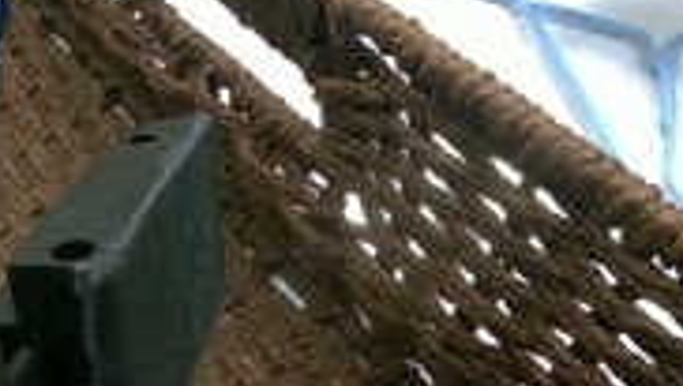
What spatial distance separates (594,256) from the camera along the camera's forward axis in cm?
14.5

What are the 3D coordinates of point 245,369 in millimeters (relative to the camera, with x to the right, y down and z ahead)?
(-27, 51, 237)

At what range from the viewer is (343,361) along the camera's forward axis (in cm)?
23.8

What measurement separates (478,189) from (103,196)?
9.2 centimetres

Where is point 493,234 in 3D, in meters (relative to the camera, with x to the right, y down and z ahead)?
(0.032, 0.009, 0.166)

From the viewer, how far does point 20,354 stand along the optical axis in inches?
3.13

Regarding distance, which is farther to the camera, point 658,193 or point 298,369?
point 298,369

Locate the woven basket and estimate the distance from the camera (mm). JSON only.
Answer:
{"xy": [508, 170], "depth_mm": 156}

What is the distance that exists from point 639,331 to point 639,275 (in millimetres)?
13

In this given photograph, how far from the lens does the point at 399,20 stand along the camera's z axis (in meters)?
0.165

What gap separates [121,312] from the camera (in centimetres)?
8.0

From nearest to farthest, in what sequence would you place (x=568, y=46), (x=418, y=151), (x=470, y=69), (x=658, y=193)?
(x=658, y=193)
(x=470, y=69)
(x=418, y=151)
(x=568, y=46)

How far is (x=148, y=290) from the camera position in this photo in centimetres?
8.6

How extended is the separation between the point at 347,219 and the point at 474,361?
0.160ft

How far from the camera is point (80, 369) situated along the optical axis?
0.078 metres

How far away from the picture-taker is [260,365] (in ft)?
0.780

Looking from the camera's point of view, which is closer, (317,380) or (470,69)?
(470,69)

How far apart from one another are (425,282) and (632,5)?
0.225m
